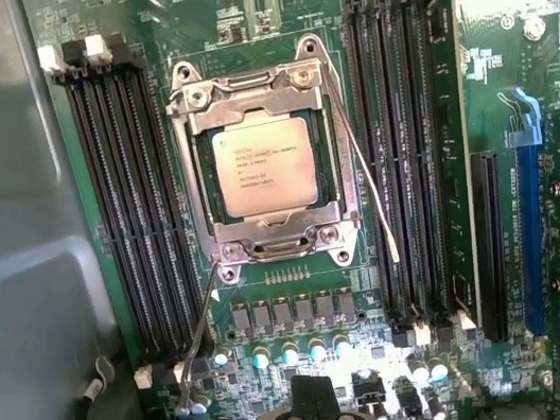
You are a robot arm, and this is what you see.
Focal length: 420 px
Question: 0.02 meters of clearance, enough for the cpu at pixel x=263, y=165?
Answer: No.

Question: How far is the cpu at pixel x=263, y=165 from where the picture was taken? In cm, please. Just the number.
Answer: 18.5

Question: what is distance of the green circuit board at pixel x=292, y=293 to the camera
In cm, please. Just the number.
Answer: 20.8

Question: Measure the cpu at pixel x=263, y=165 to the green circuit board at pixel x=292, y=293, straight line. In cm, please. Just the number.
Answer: 6.4

